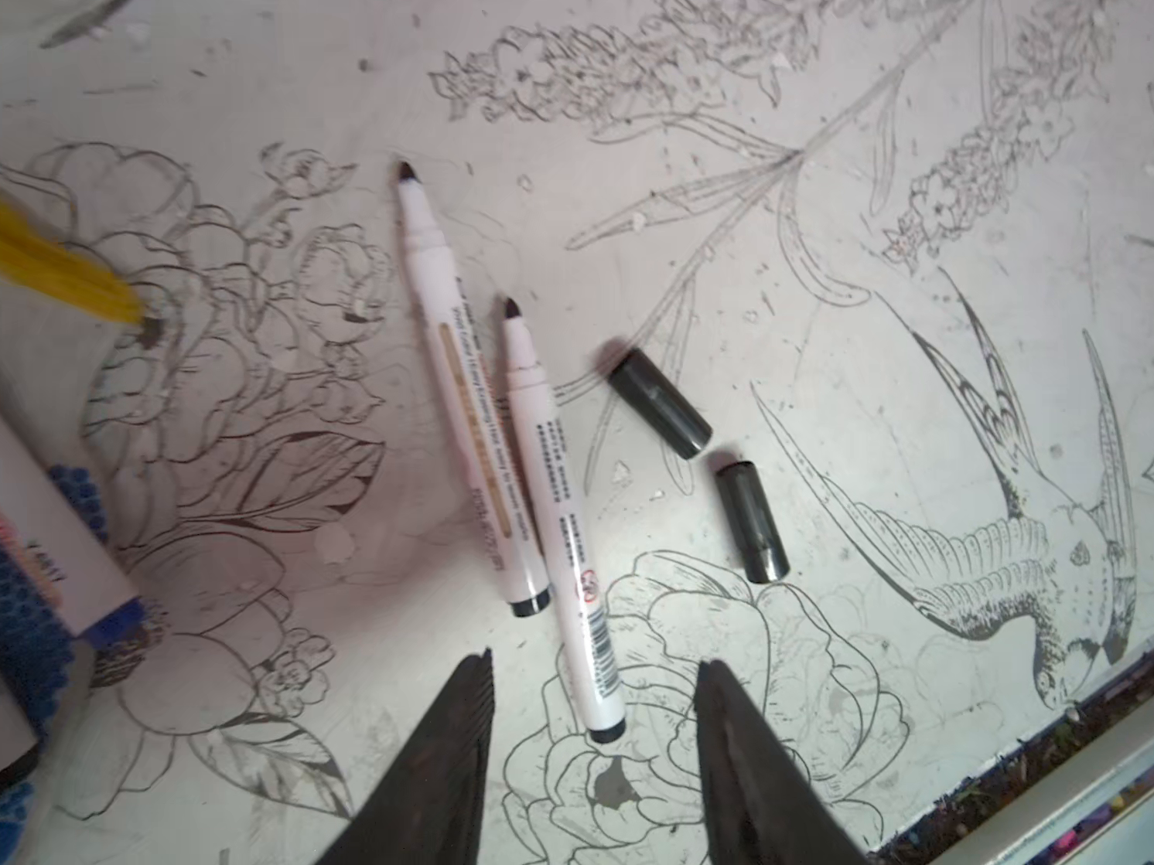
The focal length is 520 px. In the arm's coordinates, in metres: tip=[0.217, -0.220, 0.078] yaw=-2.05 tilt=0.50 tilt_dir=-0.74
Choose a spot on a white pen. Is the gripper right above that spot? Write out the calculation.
White pen: pixel (556, 494)
Where the gripper would land: (558, 582)
Offset right in the picture ≈ 0.000 m
Offset up in the picture ≈ 0.025 m
Picture right, in the arm's axes = (cos(yaw), sin(yaw)) = (cos(-2.05), sin(-2.05)) = (-0.461, -0.887)
Picture up, in the arm's axes = (-sin(yaw), cos(yaw)) = (0.887, -0.461)
Move = offset right × picture right + offset up × picture up = 0.000 × (-0.461, -0.887) + 0.025 × (0.887, -0.461) = (0.022, -0.012) m
Target = tip + move = (0.217, -0.220) + (0.022, -0.012) = (0.239, -0.232) m
Length of the move = √(0.022² + (-0.012)²) = 0.025 m
Lined up (within 0.02 m)? 0.025 ≥ 0.02, so no
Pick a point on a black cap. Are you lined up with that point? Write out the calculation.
Black cap: pixel (639, 381)
Where the gripper would land: (558, 582)
Offset right in the picture ≈ 0.025 m
Offset up in the picture ≈ 0.055 m
Picture right, in the arm's axes = (cos(yaw), sin(yaw)) = (cos(-2.05), sin(-2.05)) = (-0.461, -0.887)
Picture up, in the arm's axes = (-sin(yaw), cos(yaw)) = (0.887, -0.461)
Move = offset right × picture right + offset up × picture up = 0.025 × (-0.461, -0.887) + 0.055 × (0.887, -0.461) = (0.037, -0.048) m
Target = tip + move = (0.217, -0.220) + (0.037, -0.048) = (0.254, -0.268) m
Length of the move = √(0.037² + (-0.048)²) = 0.061 m
Lined up (within 0.02 m)? 0.061 ≥ 0.02, so no
